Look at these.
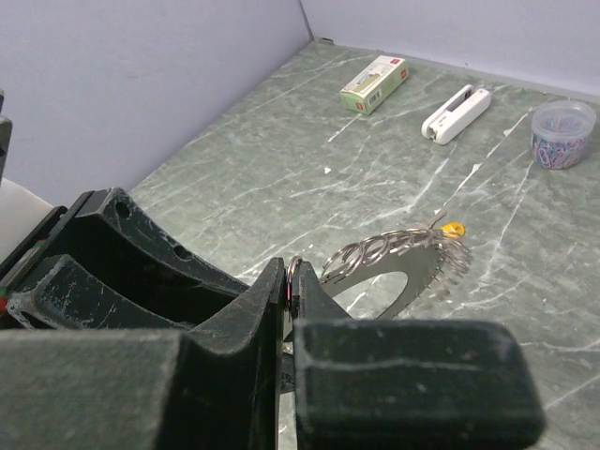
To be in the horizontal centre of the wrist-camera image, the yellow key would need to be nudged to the left.
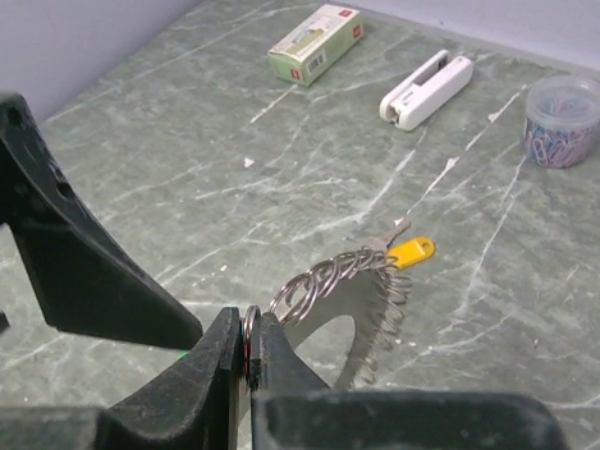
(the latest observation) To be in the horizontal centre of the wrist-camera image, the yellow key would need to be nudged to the left.
